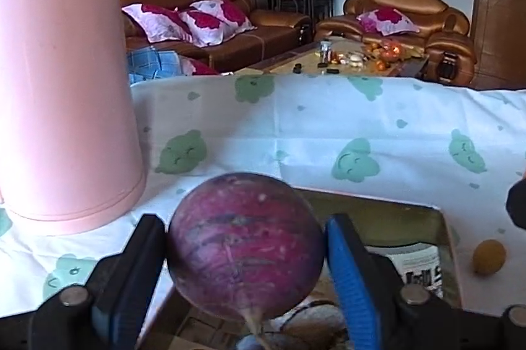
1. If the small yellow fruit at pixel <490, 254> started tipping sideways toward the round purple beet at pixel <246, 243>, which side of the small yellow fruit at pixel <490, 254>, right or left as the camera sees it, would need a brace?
left
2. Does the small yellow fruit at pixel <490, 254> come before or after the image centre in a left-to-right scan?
after
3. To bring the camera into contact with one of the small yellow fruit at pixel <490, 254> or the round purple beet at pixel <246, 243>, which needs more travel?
the small yellow fruit
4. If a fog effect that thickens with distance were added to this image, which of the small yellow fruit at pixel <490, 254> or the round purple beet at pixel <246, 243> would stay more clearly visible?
the round purple beet
